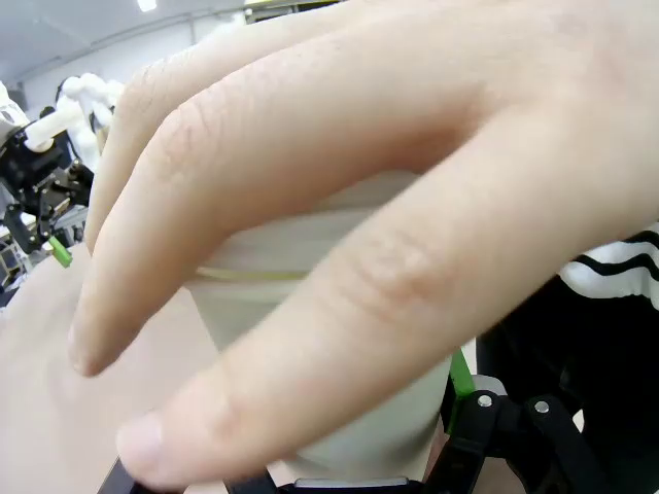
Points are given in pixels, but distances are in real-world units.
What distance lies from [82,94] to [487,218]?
2300 millimetres

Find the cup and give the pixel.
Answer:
(351, 437)

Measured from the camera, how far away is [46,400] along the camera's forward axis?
0.944 ft

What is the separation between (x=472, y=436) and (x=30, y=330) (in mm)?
593

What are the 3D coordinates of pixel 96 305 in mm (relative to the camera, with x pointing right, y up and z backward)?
(-44, -9, -61)

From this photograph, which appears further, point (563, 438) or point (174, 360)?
point (174, 360)

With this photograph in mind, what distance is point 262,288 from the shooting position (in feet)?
0.237

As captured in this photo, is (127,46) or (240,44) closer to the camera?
(240,44)

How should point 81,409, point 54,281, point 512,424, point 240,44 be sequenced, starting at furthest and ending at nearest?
point 54,281
point 81,409
point 512,424
point 240,44

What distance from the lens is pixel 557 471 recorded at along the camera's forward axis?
6.3 centimetres

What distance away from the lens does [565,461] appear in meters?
0.063

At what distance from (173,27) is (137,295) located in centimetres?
615.7

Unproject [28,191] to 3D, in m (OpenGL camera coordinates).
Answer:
(-0.357, 0.075, -0.337)

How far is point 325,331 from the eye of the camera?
45mm

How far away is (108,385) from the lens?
304mm

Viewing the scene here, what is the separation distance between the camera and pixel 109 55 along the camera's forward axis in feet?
14.604

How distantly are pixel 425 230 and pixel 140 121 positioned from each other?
6.1 centimetres

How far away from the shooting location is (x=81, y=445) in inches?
9.34
